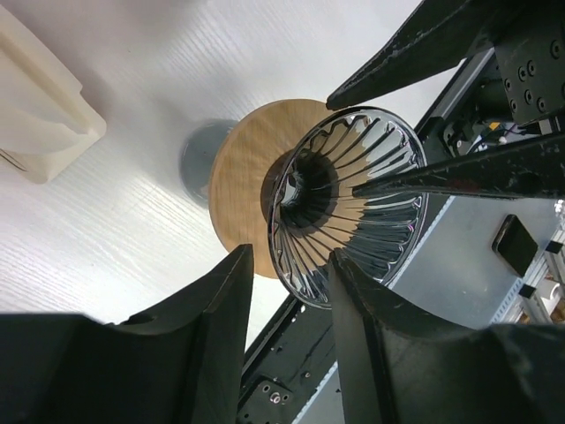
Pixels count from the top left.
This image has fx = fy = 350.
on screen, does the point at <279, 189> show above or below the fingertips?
In the image, the point at <279, 189> is above the fingertips.

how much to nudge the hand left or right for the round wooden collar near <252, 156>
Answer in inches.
Roughly 0.9 in left.

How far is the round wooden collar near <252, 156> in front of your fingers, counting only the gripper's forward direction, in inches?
The round wooden collar near <252, 156>: 2.9 in.

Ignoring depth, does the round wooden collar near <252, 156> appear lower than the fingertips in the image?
No.

